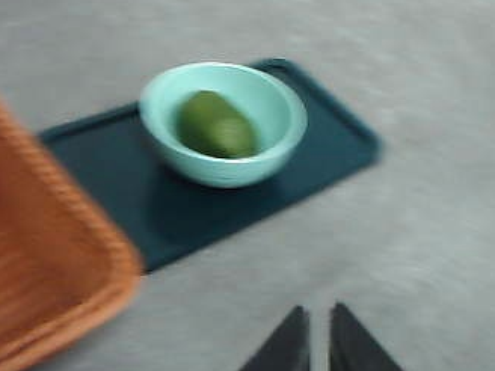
Which side edge of the image, right or left, would the wicker basket near (32, 269) reach if pushed sideways along the longest route out?
(A) right
(B) left
(A)
Is a leftward sweep from the image centre the one that risks meeting the wicker basket near (32, 269)?
(A) no
(B) yes
(B)
